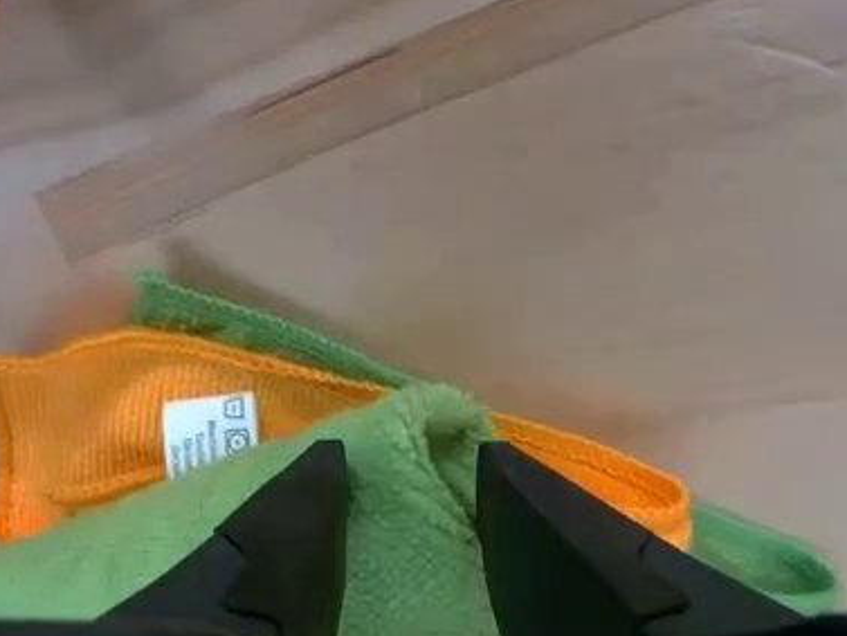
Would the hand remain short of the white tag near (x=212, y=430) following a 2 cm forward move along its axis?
Yes.
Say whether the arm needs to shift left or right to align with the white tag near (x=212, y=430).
Left.
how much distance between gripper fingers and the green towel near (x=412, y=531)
0.8 cm.
